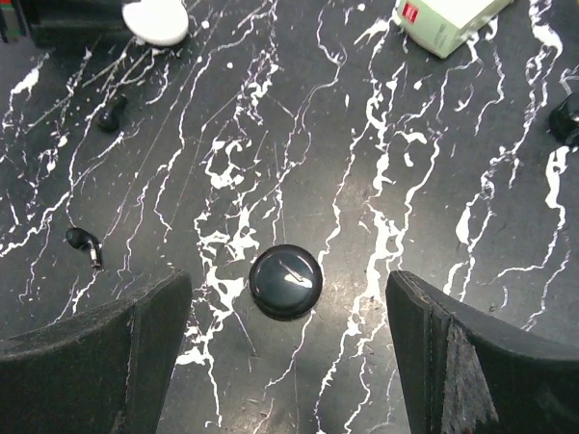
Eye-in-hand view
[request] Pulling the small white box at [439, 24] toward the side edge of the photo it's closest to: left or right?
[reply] right
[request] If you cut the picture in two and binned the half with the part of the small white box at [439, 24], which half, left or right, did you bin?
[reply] right
